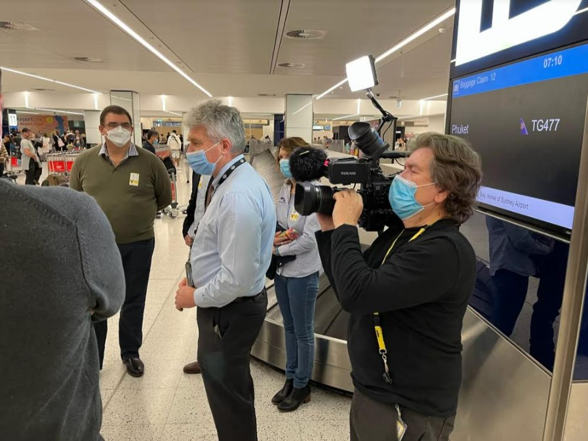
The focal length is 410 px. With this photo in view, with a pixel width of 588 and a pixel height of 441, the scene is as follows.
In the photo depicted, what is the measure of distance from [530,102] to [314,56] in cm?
608

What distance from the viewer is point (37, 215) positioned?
0.65 meters

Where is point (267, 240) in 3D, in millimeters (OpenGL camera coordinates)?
(-125, -94, -1957)

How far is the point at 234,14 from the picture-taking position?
15.5ft

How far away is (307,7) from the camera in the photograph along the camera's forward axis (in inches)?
173

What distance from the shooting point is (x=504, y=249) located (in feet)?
6.11

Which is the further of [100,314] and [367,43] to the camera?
[367,43]

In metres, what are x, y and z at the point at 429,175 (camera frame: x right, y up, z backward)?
(0.45, 0.15, -1.35)

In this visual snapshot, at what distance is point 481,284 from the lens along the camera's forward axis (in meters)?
2.06

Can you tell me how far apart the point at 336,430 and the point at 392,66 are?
25.5 ft

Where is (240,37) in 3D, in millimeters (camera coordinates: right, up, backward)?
(-765, 2643, -5898)

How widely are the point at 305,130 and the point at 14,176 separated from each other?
11.2 m

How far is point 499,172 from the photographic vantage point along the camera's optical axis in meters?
1.85

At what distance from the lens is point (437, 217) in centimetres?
140

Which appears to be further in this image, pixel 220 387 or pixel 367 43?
pixel 367 43

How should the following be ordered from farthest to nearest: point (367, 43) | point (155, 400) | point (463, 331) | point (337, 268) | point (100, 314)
point (367, 43) → point (155, 400) → point (463, 331) → point (337, 268) → point (100, 314)

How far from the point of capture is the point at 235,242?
175 cm

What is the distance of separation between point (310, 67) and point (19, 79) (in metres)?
10.6

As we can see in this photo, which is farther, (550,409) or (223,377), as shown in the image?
(223,377)

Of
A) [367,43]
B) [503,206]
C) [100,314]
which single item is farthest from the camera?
[367,43]

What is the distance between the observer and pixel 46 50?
7.10 m

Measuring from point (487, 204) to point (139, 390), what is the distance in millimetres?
2583

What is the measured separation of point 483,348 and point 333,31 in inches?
184
